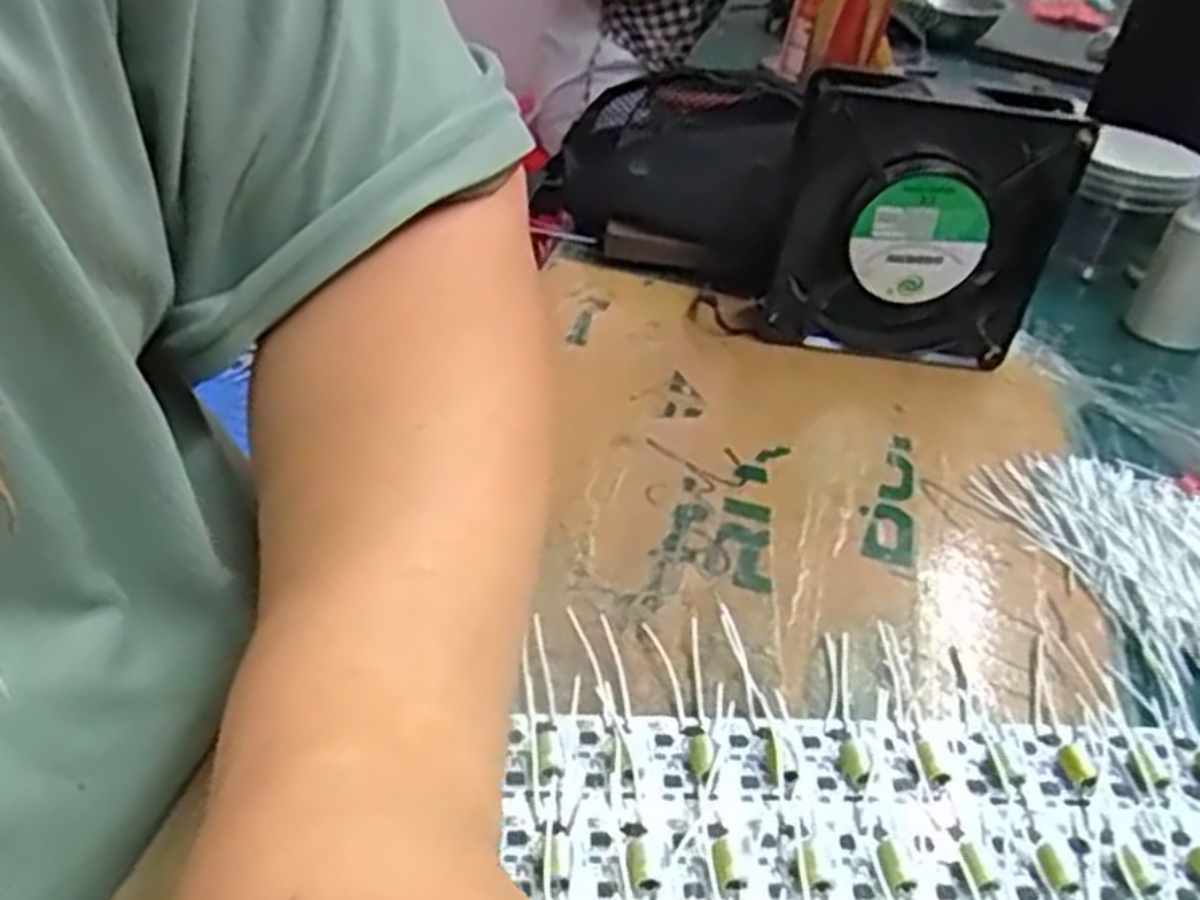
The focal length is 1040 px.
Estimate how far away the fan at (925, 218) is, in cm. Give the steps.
Opposite edges: (934, 80), (872, 356)
Actual size ≈ 13.3 cm
Size in the image = sqrt((934 - 872)^2 + (356 - 80)^2) = 283 px
Distance = focal length * actual size / size in the image = 1040 * 13.3 / 283 = 48.9 cm
